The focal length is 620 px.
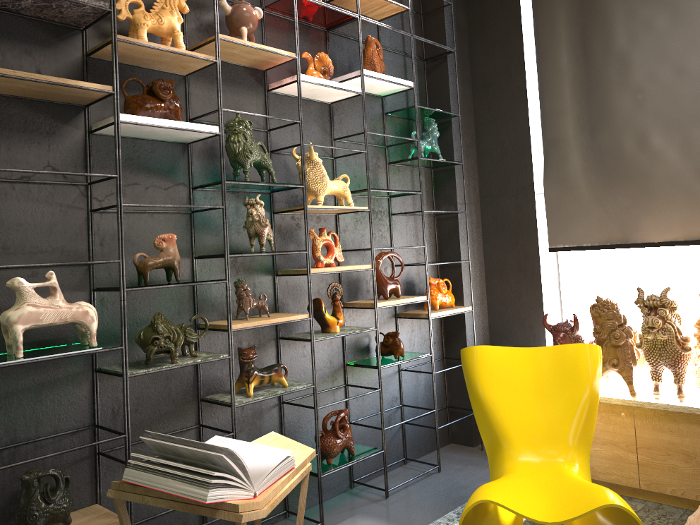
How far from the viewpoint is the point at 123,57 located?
8.80 feet

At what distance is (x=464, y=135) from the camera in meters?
4.45

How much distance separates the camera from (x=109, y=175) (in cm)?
243

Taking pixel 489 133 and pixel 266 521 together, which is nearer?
pixel 266 521

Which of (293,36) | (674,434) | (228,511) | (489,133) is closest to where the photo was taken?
(228,511)

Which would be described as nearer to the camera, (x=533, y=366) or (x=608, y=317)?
(x=533, y=366)

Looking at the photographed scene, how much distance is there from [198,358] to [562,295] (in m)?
2.76

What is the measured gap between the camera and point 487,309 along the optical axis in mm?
4567

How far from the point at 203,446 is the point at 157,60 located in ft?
5.50

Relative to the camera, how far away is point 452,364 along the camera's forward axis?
4448 millimetres

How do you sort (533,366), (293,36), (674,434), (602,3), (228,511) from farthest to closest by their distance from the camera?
(602,3) > (293,36) > (674,434) > (533,366) > (228,511)

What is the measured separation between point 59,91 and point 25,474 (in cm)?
142

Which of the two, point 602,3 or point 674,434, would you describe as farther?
point 602,3

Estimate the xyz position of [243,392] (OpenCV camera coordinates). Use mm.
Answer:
(-516, 625, 3069)

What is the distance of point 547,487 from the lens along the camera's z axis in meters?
2.62

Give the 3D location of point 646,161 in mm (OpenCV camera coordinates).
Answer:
(1789, -610, 3724)

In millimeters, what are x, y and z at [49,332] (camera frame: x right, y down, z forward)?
(-1202, 278, 2524)

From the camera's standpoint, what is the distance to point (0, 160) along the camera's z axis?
2.40 metres

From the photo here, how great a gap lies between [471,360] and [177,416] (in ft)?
4.58

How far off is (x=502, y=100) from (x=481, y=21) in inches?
24.8

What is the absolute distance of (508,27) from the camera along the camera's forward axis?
14.2 ft

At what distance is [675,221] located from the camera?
12.0ft

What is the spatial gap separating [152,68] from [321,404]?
201cm
